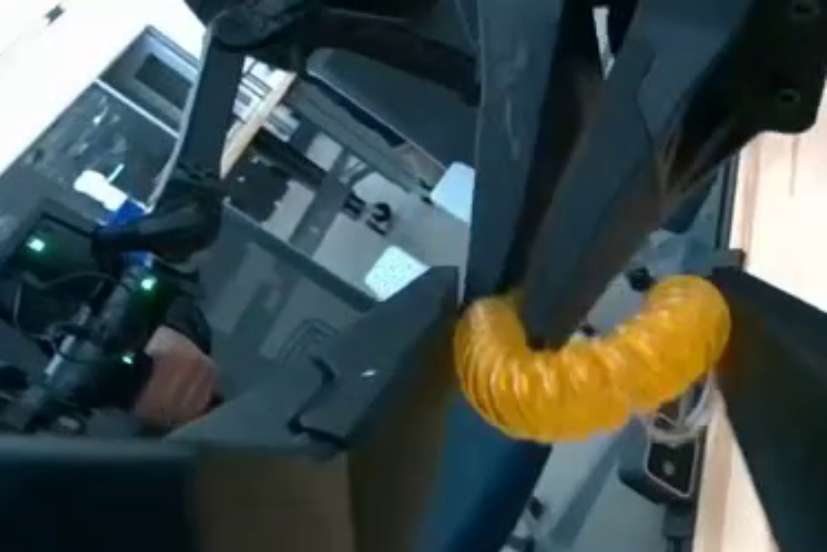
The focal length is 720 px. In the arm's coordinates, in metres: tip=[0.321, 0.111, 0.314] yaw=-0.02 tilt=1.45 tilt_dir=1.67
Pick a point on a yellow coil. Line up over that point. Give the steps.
Yellow coil: pixel (553, 397)
Spot straight below the gripper: (587, 294)
Error right in the picture: about -0.001 m
Error up in the picture: about -0.024 m
Picture right, in the arm's axes = (cos(yaw), sin(yaw)) = (cos(-0.02), sin(-0.02)) = (1.000, -0.020)
Picture up, in the arm's axes = (-sin(yaw), cos(yaw)) = (0.020, 1.000)
Move = error right * picture right + error up * picture up = -0.001 * (1.000, -0.020) + (-0.024) * (0.020, 1.000) = (-0.001, -0.024) m
New position = tip + move = (0.321, 0.111) + (-0.001, -0.024) = (0.320, 0.087) m
Length of the move = sqrt((-0.001)^2 + (-0.024)^2) = 0.024 m
Already lined up (within 0.02 m)? 0.024 >= 0.02, so no
